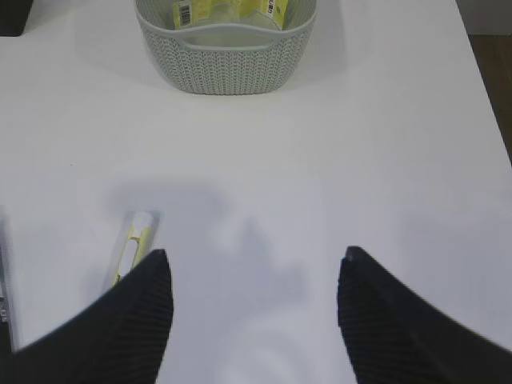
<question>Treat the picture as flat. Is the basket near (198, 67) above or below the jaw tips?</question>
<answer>above</answer>
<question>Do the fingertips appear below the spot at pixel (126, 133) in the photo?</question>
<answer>yes</answer>
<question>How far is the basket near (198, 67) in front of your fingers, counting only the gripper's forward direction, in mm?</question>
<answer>246</answer>
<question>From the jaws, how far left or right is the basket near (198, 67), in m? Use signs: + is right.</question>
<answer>-0.043</answer>
